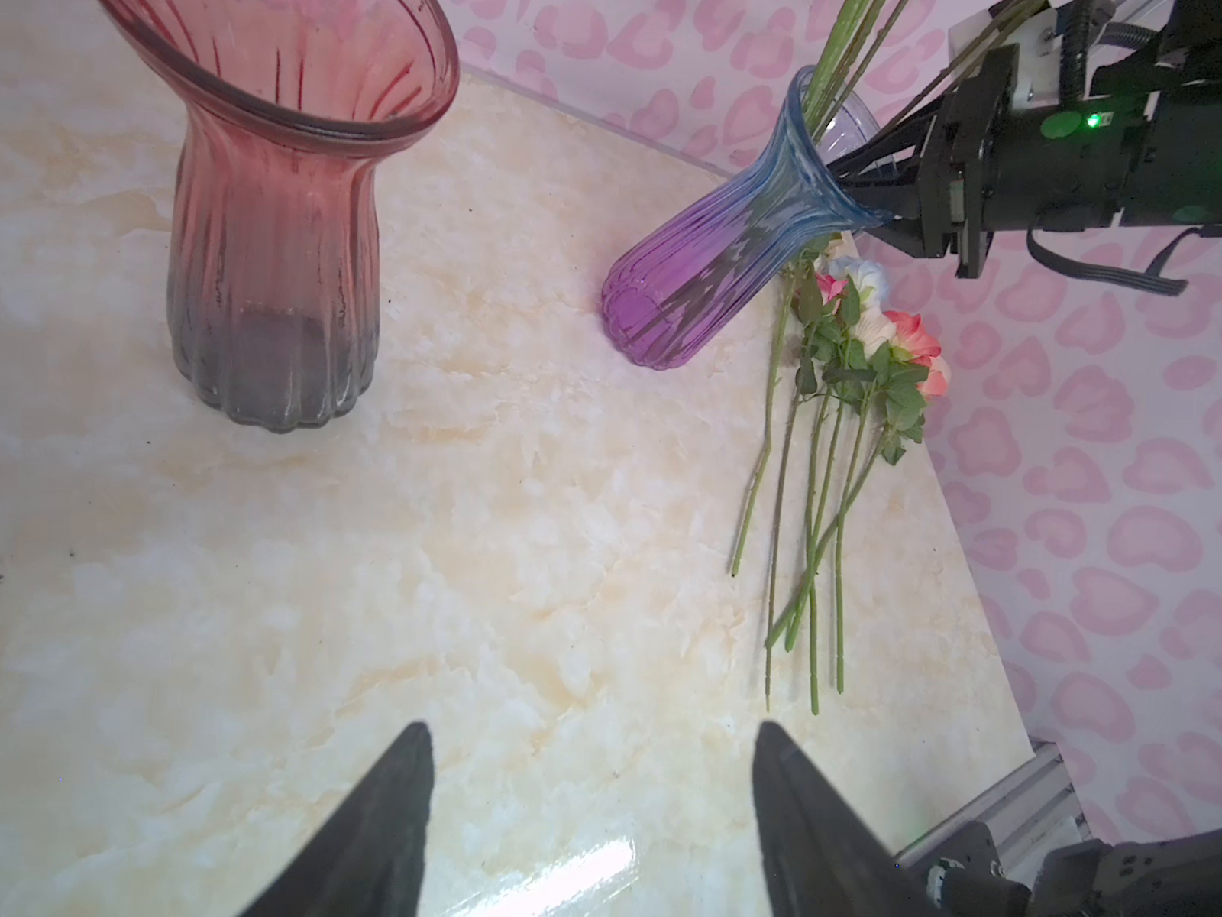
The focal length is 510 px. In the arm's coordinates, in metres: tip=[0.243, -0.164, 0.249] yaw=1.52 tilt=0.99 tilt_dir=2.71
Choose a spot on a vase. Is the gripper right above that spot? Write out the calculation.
Vase: pixel (682, 281)
Where the gripper would land: (367, 725)
Offset right in the picture ≈ 0.167 m
Offset up in the picture ≈ 0.285 m
Picture right, in the arm's axes = (cos(yaw), sin(yaw)) = (cos(1.52), sin(1.52)) = (0.051, 0.999)
Picture up, in the arm's axes = (-sin(yaw), cos(yaw)) = (-0.999, 0.051)
Move = offset right × picture right + offset up × picture up = 0.167 × (0.051, 0.999) + 0.285 × (-0.999, 0.051) = (-0.276, 0.181) m
New position = tip + move = (0.243, -0.164) + (-0.276, 0.181) = (-0.033, 0.017) m
Distance to move = √((-0.276)² + 0.181²) = 0.330 m
Lined up (within 0.02 m)? 0.330 ≥ 0.02, so no
